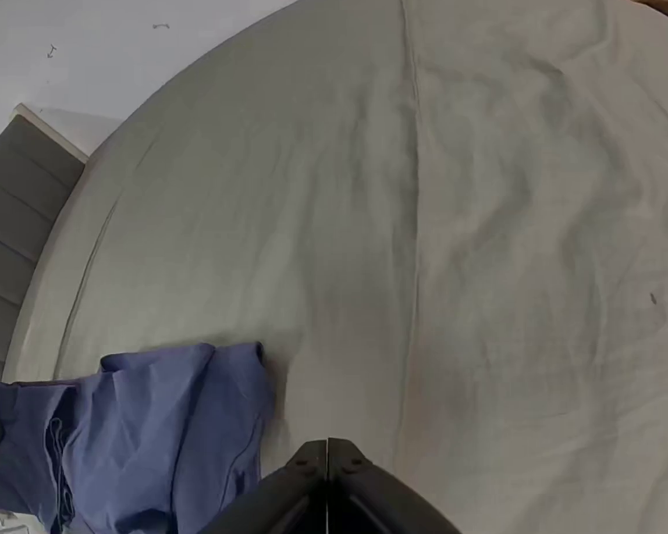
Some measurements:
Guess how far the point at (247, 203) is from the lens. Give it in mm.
289 millimetres

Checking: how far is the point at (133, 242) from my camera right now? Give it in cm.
37.3 centimetres

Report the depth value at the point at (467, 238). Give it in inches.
7.2 inches

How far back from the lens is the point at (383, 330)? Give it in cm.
17.6 centimetres

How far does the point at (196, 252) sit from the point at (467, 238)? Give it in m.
0.230 metres

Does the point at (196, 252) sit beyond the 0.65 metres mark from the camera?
No

